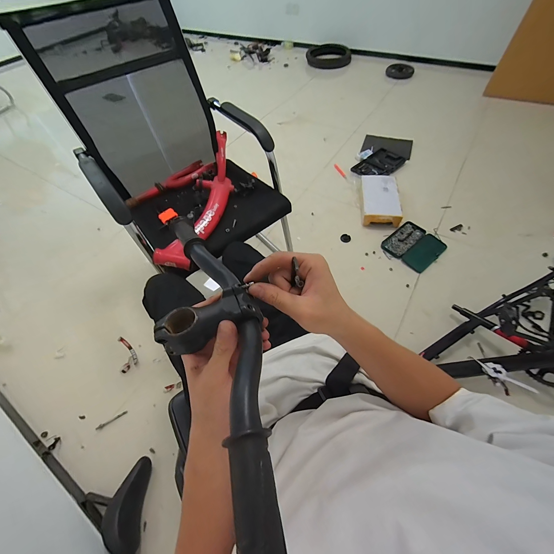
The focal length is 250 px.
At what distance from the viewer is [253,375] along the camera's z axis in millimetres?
197

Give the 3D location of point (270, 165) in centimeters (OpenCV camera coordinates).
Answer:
(-2.1, -38.7, 86.3)

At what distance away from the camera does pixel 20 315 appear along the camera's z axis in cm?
120.7

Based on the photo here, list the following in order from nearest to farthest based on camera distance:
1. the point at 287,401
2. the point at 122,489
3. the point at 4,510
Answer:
the point at 287,401 → the point at 4,510 → the point at 122,489

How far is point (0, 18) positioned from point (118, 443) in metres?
1.249

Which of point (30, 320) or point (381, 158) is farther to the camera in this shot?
point (381, 158)

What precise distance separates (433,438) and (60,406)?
1.275 meters

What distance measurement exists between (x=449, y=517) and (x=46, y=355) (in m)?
1.442

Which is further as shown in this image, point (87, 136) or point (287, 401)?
point (87, 136)

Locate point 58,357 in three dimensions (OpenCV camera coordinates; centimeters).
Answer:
(-94.0, 34.5, 107.3)

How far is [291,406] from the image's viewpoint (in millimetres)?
364

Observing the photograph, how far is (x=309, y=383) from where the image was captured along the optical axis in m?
0.391

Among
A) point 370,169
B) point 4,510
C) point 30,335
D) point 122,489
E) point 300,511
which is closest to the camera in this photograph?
point 300,511

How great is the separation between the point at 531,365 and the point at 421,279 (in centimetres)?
48.6

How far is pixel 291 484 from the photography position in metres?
0.255

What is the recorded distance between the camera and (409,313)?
113.3cm

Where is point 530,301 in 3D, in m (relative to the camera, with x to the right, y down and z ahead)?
(1.118, 0.107, 1.100)

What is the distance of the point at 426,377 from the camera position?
332mm

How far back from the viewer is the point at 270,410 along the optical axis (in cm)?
36.5

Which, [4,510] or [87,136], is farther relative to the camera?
[87,136]

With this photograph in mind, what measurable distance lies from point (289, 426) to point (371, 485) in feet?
0.390

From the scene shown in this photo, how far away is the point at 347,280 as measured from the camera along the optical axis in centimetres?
124.9

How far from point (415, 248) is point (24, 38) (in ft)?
5.217
